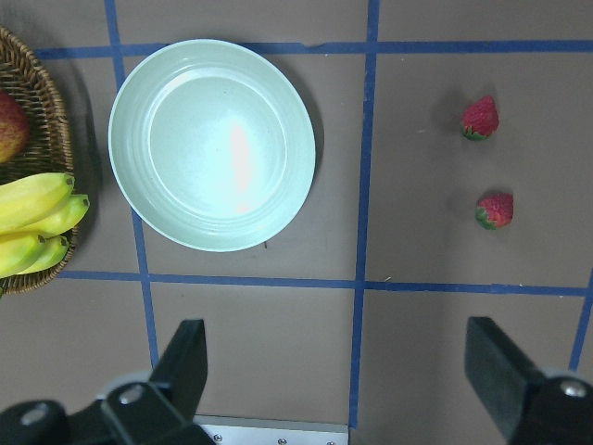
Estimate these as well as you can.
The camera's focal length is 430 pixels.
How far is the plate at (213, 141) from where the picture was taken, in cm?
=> 41.9 centimeters
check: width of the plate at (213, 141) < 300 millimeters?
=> yes
